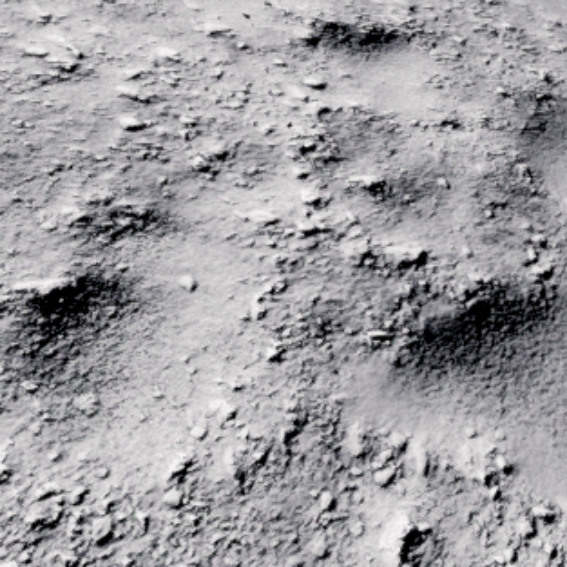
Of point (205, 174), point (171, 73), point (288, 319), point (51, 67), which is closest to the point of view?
point (288, 319)

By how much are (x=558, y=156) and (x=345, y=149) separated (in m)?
1.28

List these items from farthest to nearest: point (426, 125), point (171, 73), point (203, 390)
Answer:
point (426, 125) → point (171, 73) → point (203, 390)

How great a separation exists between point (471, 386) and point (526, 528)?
48 centimetres

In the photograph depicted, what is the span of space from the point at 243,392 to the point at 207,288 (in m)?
0.39

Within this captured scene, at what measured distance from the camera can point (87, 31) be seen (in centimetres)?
272

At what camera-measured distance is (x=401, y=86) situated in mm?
3100

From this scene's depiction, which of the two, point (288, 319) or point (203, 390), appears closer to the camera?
point (203, 390)

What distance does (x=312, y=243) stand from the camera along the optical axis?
2124mm

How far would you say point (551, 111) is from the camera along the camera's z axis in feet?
11.1

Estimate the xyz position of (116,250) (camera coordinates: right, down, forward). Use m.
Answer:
(-0.49, -0.08, 1.89)

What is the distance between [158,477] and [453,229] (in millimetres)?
1585

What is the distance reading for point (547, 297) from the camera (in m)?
2.24

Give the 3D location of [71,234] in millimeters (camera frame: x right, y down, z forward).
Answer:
(-625, -131, 1900)

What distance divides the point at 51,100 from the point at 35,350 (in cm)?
115

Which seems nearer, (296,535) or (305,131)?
(296,535)

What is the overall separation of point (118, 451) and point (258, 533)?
388mm

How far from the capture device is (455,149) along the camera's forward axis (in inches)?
111

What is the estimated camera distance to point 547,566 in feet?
4.72

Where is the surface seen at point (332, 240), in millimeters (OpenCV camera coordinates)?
(192, -147, 2166)

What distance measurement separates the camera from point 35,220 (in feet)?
6.27

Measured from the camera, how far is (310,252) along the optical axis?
6.85ft

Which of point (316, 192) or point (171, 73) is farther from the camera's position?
point (171, 73)
